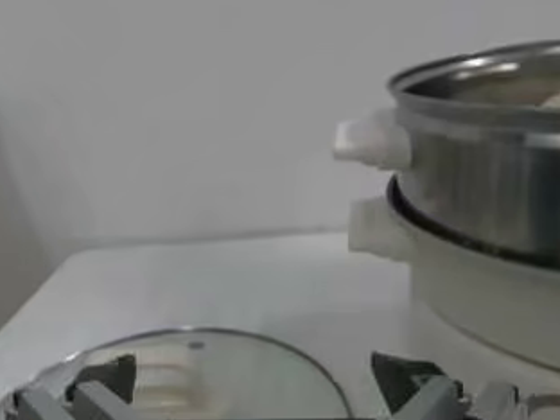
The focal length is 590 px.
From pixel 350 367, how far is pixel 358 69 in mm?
358

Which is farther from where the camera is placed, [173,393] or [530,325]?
[173,393]

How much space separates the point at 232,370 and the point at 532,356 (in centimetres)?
24.0

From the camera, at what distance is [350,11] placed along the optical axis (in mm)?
666

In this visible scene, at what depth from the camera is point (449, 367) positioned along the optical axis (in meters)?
0.352

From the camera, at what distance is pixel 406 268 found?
0.624m

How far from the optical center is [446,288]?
33.9 centimetres

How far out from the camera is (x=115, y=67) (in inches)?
27.37

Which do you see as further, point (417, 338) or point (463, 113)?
point (417, 338)

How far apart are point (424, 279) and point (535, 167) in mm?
117

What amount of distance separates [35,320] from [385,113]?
42.1 cm

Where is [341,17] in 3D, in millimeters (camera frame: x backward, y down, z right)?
(-668, -213, 67)

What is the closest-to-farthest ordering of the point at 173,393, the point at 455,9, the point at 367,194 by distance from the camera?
1. the point at 173,393
2. the point at 455,9
3. the point at 367,194

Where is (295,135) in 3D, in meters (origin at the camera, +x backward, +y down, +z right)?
(-0.713, -0.088, 0.016)

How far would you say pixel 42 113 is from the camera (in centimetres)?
71.6

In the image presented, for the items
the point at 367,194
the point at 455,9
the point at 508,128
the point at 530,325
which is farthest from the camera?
the point at 367,194

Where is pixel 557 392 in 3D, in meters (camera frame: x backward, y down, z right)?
(-0.298, 0.089, 0.135)

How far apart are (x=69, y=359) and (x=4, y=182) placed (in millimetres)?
336

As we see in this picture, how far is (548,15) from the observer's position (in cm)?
65.7

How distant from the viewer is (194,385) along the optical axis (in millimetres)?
388

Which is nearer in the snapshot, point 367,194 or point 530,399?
point 530,399

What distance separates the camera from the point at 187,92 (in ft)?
2.301

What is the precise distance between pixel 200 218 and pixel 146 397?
1.254 feet
